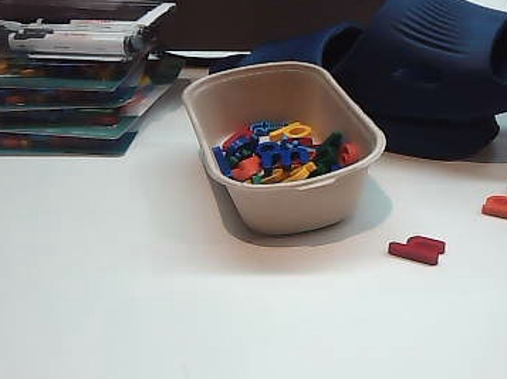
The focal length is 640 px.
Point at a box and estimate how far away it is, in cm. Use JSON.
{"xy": [287, 91], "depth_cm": 52.5}
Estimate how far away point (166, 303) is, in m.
0.358
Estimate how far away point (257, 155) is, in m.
0.468
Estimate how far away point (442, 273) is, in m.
0.382
